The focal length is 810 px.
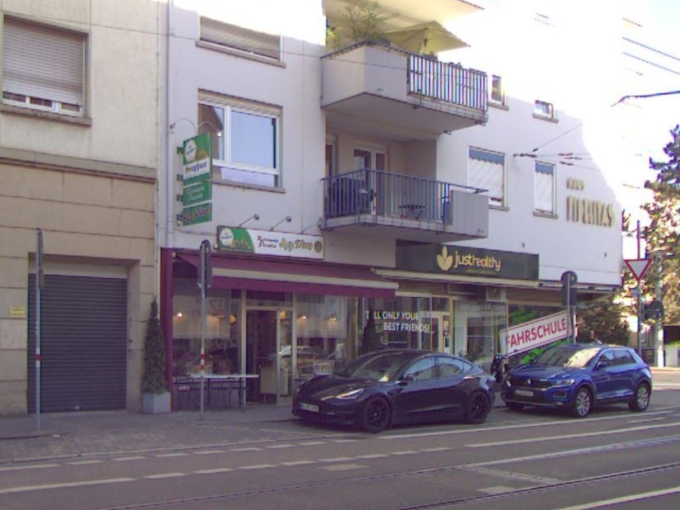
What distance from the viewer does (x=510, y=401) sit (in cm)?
1991

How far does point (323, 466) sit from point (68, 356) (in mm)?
7756

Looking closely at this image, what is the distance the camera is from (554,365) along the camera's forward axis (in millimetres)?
19006

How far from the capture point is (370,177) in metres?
22.9

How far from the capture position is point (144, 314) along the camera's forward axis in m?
15.9

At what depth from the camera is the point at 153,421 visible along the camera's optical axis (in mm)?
13660

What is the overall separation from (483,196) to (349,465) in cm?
1304

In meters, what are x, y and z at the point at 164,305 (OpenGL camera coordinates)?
(-3.57, -0.98, -16.26)

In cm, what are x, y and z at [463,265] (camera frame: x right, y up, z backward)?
(326, -30, -2321)

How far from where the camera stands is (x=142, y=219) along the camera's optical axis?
1616 centimetres

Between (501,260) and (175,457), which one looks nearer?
(175,457)

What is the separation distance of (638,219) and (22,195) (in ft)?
192

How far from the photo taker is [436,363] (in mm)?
17139

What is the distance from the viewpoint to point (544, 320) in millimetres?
28292

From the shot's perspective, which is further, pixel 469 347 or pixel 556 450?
pixel 469 347

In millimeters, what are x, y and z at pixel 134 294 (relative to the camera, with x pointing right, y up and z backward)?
(-4114, -736, -15946)

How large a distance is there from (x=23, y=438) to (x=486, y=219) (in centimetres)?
1558

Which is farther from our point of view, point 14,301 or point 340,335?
point 340,335

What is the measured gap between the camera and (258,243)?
59.7 feet

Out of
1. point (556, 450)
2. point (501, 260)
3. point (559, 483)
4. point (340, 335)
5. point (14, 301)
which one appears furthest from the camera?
point (501, 260)

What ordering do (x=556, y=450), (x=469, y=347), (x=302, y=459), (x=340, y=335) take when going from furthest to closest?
(x=469, y=347) → (x=340, y=335) → (x=556, y=450) → (x=302, y=459)

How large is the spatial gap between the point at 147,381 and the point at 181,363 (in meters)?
1.64

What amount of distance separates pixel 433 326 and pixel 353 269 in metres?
4.94
